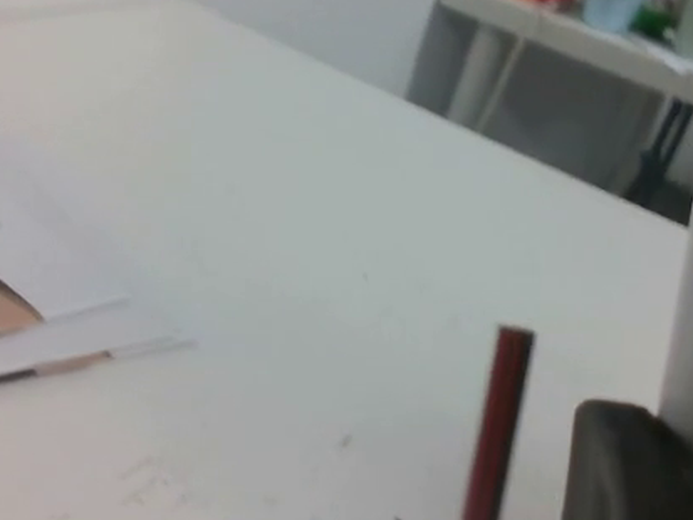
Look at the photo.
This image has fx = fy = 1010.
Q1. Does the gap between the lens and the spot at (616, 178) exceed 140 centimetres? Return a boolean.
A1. true

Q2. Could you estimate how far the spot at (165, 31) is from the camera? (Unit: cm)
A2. 82.7 centimetres

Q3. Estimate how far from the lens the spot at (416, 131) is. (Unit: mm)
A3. 777 millimetres

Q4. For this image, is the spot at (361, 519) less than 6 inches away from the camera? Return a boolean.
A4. false

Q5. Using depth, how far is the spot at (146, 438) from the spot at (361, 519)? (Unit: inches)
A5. 3.5 inches

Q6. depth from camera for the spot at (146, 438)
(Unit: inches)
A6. 15.7 inches

